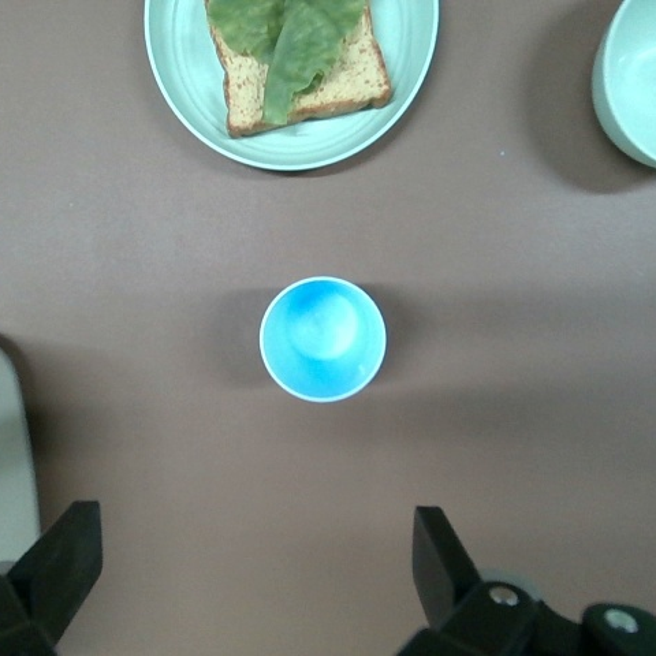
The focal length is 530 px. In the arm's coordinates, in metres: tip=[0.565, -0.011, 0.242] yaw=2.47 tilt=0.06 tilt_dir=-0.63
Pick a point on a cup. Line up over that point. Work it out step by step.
Cup: pixel (324, 340)
Spot straight below the gripper: (297, 384)
Error right in the image ≈ 0.021 m
Error up in the image ≈ 0.035 m
Image right, in the arm's axes = (cos(yaw), sin(yaw)) = (cos(2.47), sin(2.47)) = (-0.783, 0.622)
Image up, in the arm's axes = (-sin(yaw), cos(yaw)) = (-0.622, -0.783)
Move = error right · image right + error up · image up = 0.021 · (-0.783, 0.622) + 0.035 · (-0.622, -0.783) = (-0.038, -0.014) m
Goal = tip + move = (0.565, -0.011) + (-0.038, -0.014) = (0.527, -0.025) m
Length of the move = √((-0.038)² + (-0.014)²) = 0.040 m
Lined up before moving (within 0.02 m)? 0.040 ≥ 0.02, so no
